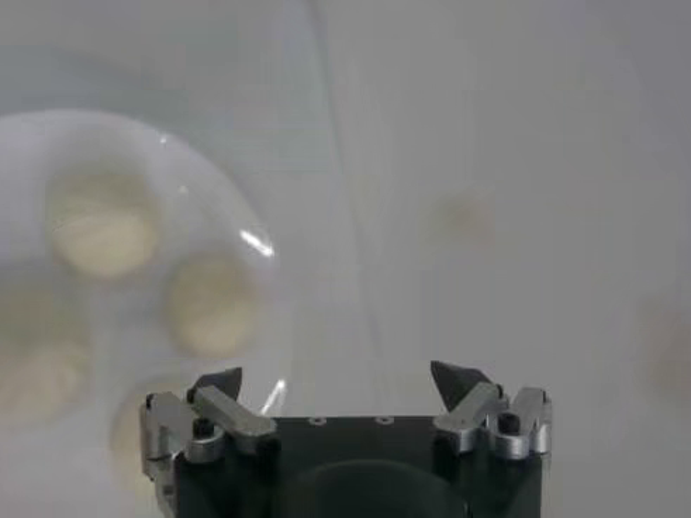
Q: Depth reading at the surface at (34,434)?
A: Roughly 280 mm.
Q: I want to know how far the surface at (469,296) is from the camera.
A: Roughly 488 mm.
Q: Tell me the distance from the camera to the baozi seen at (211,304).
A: Roughly 401 mm.
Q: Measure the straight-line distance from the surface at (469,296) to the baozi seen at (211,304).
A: Roughly 260 mm.
